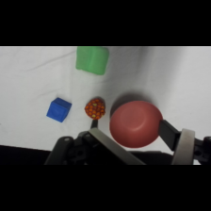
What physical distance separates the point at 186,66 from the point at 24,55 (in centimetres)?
53.1

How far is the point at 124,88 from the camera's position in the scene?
0.399 meters

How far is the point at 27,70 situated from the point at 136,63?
0.361m

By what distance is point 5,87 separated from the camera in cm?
40.0

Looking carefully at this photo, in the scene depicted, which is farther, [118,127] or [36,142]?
[36,142]

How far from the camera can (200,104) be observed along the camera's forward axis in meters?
0.414

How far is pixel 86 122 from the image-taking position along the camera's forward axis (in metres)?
0.442

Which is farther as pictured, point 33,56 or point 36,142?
point 36,142

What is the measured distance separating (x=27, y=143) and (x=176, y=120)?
60.7cm

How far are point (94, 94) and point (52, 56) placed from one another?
18.2 centimetres

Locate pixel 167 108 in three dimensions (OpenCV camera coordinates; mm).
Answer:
(226, 7, 421)

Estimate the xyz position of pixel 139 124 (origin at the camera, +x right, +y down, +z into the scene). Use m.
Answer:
(0.130, 0.069, 0.438)

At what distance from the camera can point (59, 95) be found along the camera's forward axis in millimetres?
408

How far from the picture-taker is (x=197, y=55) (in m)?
0.363

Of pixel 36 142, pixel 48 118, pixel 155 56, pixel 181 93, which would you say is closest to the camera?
pixel 155 56

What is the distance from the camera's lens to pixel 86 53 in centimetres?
32.6

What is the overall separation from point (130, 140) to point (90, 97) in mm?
216

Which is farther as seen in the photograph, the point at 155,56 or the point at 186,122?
the point at 186,122

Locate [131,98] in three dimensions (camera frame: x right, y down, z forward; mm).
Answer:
(91, -31, 410)

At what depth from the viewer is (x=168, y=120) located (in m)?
0.437

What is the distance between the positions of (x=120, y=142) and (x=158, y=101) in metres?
0.202

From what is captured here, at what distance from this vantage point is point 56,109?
1.220 feet

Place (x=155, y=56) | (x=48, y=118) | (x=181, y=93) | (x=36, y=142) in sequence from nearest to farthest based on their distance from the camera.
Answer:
(x=155, y=56) < (x=181, y=93) < (x=48, y=118) < (x=36, y=142)
